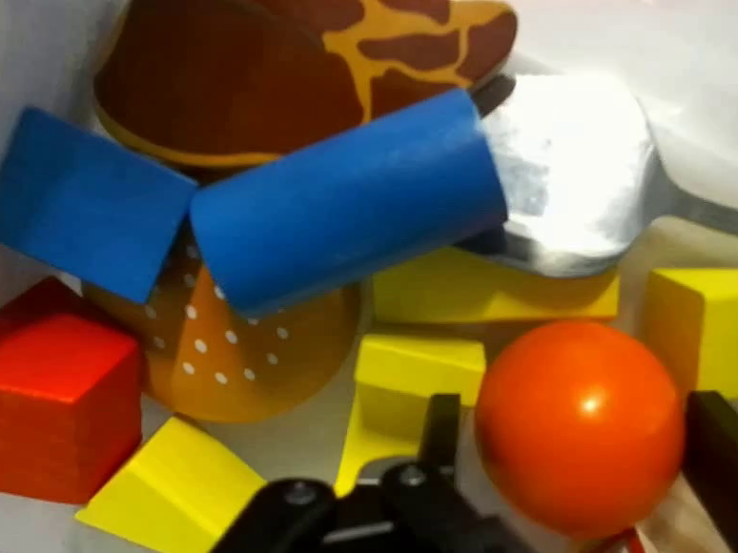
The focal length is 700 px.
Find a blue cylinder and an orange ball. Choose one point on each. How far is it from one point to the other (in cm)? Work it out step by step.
Blue cylinder: at (380, 194), depth: about 13.1 cm
Orange ball: at (580, 406), depth: about 14.9 cm
Offset in the image plane: about 5.8 cm
Depth offset = 14.9 - 13.1 = 1.8 cm
Distance = sqrt(offset in the image plane^2 + depth offset^2) = sqrt(5.8^2 + 1.8^2) = 6.1 cm
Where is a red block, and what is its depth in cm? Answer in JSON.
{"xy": [29, 389], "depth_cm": 14.4}
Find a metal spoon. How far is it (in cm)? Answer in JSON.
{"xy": [587, 182], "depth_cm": 15.5}
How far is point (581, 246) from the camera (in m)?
0.158
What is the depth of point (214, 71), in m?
0.147
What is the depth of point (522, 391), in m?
0.154
